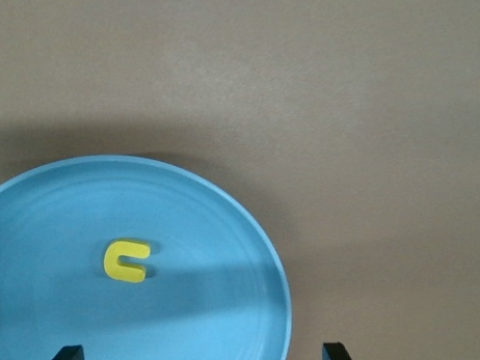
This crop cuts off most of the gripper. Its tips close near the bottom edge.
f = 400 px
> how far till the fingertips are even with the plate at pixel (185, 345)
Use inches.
The fingertips would draw even with the plate at pixel (185, 345) after a forward move of 3.1 inches.
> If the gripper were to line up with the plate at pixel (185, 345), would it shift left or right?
To bring the tool in line with the plate at pixel (185, 345), nudge it left.
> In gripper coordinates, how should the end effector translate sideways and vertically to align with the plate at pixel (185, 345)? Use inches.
The alignment correction needed for the plate at pixel (185, 345) in the gripper's own frame is 0.6 inches left and 1.5 inches down.
